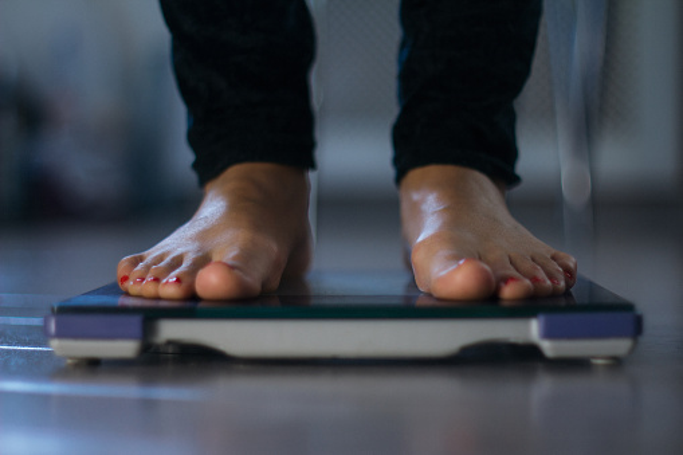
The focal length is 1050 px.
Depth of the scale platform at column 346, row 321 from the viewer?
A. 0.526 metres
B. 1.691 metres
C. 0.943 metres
A.
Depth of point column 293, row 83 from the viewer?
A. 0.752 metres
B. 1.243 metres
A.
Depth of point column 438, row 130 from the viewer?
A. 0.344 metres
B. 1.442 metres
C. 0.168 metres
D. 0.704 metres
D.
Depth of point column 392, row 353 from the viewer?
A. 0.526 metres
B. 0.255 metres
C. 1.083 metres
A.
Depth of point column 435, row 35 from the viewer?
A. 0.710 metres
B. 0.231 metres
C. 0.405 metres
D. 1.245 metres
A.
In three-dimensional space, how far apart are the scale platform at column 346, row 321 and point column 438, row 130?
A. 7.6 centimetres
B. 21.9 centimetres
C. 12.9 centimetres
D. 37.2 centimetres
B.
